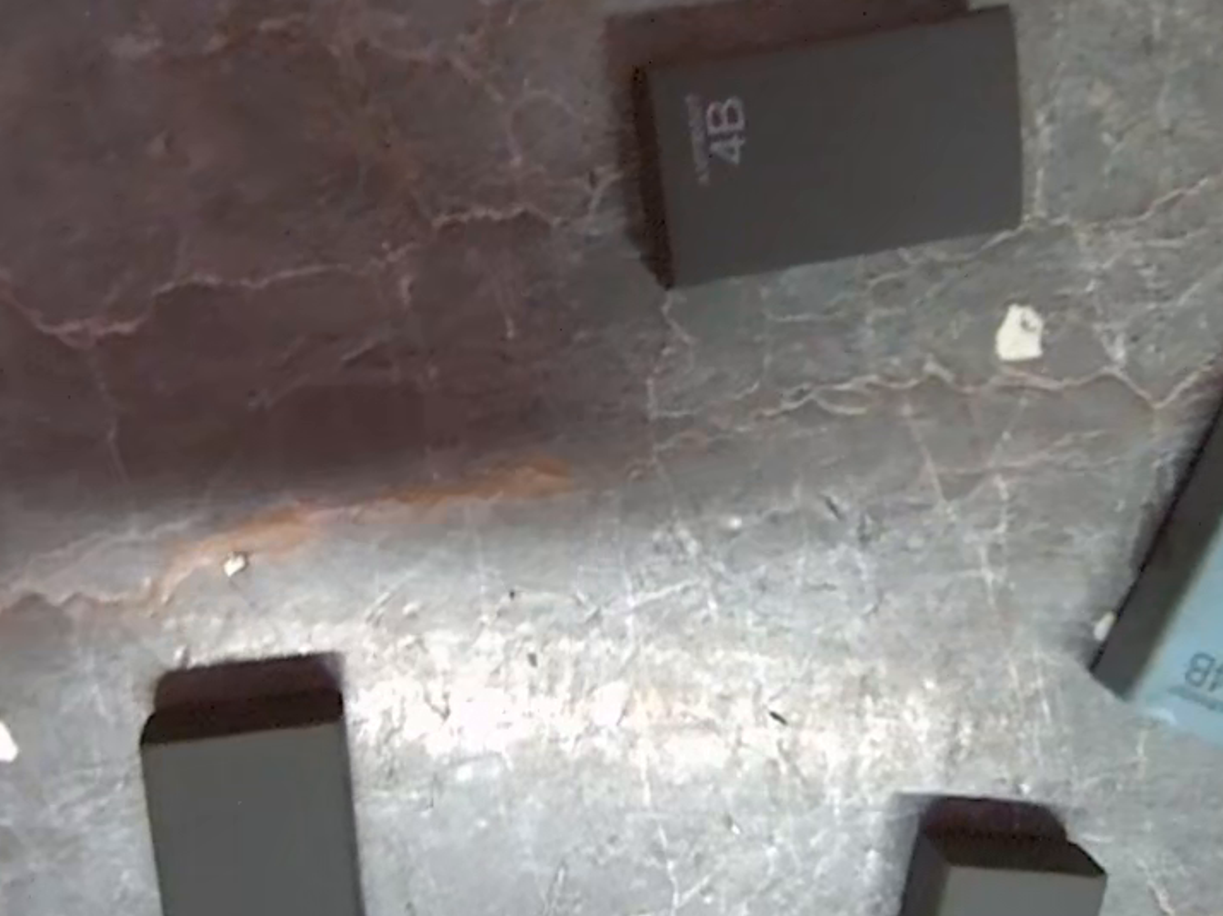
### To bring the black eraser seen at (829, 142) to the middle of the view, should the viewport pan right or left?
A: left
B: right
B

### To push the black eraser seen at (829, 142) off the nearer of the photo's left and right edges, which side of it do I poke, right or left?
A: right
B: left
B

